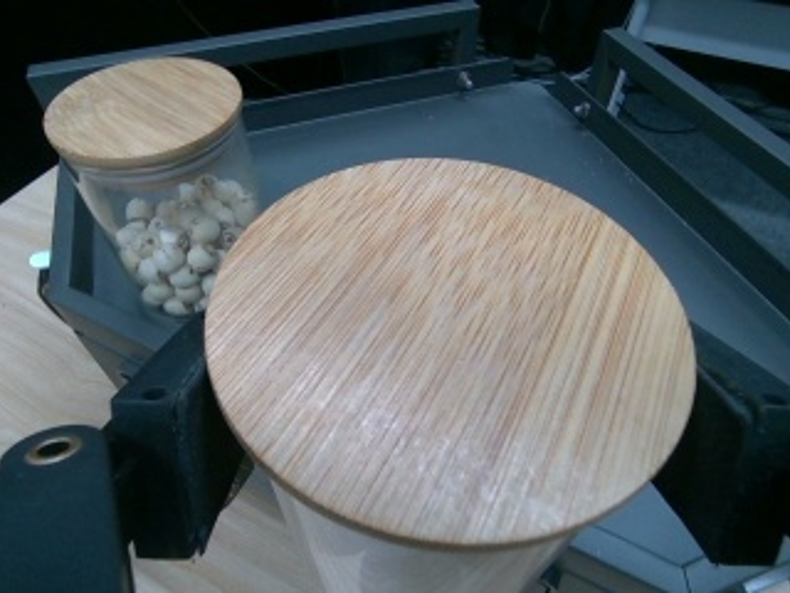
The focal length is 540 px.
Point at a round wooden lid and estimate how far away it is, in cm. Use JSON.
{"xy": [146, 112], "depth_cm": 18.4}
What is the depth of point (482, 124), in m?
0.336
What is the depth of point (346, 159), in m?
0.314
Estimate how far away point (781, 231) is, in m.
1.347
